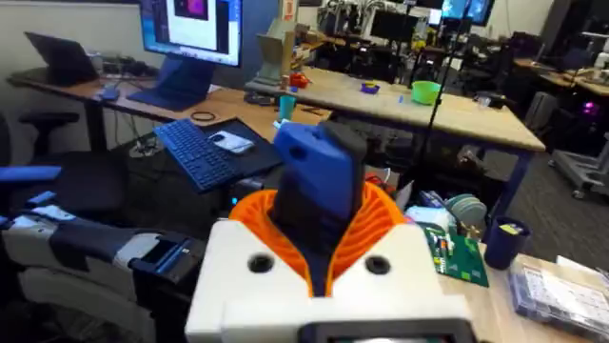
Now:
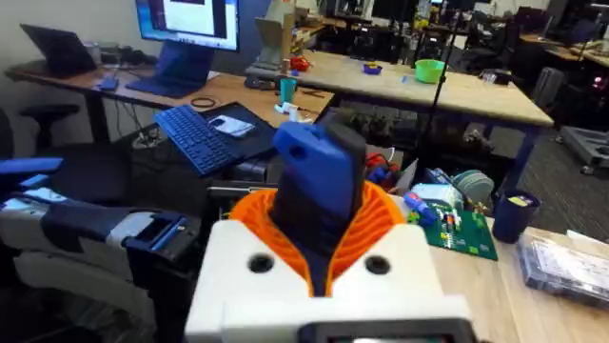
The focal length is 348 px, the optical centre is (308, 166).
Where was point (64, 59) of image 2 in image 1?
[66, 67]
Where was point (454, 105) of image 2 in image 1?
[449, 126]
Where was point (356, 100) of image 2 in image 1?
[353, 118]
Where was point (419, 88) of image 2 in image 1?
[415, 108]
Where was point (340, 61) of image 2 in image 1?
[338, 79]
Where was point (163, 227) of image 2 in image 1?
[168, 249]
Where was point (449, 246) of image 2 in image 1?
[442, 271]
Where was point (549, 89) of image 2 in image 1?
[542, 113]
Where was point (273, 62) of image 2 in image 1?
[273, 77]
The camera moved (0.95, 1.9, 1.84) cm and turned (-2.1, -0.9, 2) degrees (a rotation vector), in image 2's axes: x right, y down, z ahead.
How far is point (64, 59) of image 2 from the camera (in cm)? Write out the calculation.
In image 1: (66, 67)
Lens distortion: small
Without the rotation = (66, 67) rotated by (2.1, 0.9, -2) degrees = (68, 63)
Shift in x = 68 − 64 = 4 px, too small to triangulate
Depth ≈ 183.8 cm
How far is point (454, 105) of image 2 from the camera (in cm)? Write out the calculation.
In image 1: (449, 126)
Lens distortion: small
Without the rotation = (449, 126) rotated by (2.1, 0.9, -2) degrees = (454, 108)
Shift in y = 108 − 105 = 3 px, too small to triangulate
Depth ≈ 210.0 cm
